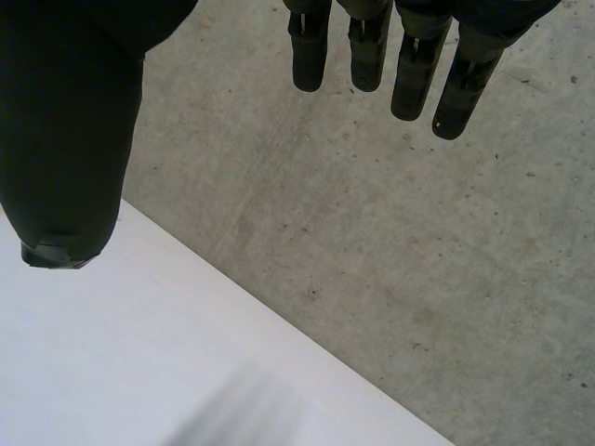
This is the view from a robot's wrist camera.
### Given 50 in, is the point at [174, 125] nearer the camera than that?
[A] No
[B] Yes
B

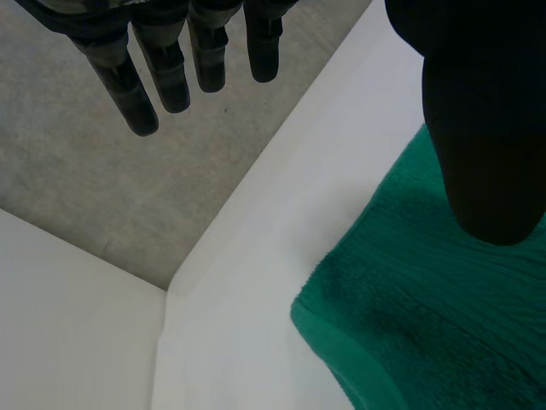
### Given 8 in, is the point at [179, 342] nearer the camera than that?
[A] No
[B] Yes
A

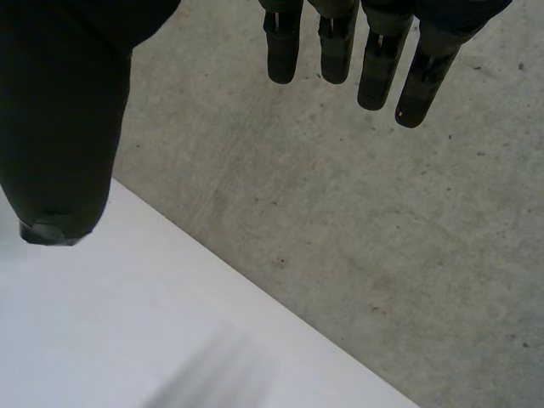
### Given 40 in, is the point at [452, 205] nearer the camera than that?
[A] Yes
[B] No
A

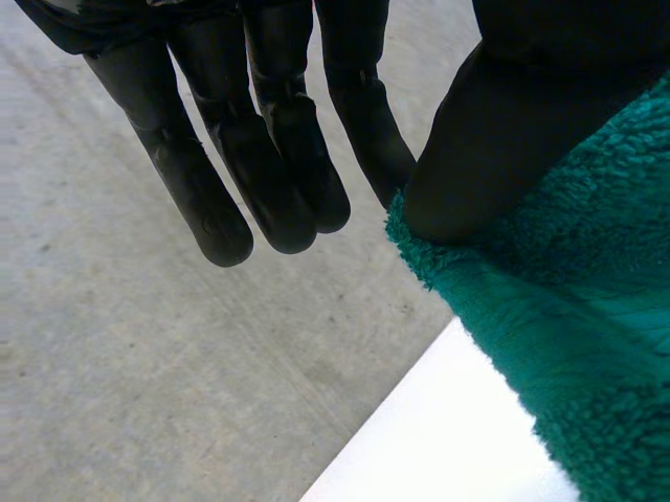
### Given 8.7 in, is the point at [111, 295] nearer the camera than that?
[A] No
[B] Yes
A

